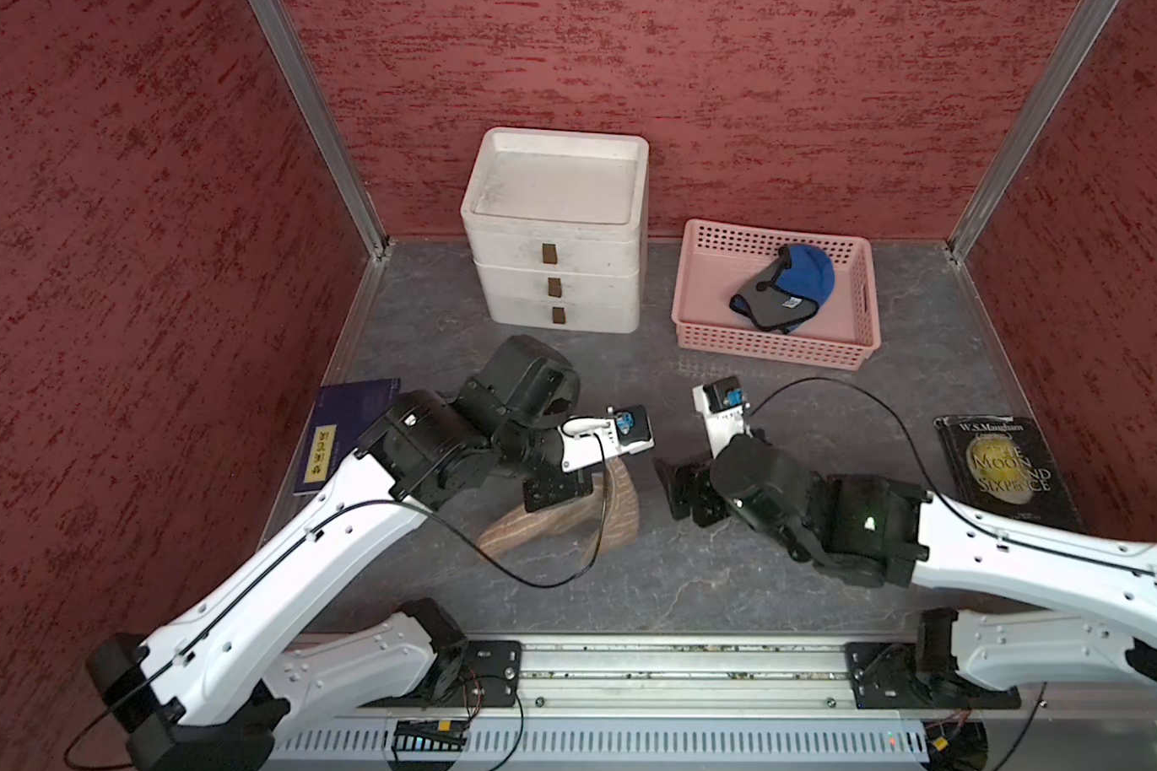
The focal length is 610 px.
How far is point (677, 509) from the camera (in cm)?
63.8
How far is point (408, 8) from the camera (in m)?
0.909
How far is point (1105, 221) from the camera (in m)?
0.890
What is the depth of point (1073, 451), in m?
0.941
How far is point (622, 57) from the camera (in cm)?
95.9
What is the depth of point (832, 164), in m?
1.121
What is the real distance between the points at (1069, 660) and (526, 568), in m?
0.616
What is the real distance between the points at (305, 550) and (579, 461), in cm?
24.9
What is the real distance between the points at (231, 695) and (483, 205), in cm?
68.7
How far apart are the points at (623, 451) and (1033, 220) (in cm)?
88.1
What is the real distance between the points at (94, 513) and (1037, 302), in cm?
132.1
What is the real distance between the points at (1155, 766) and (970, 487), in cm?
34.8
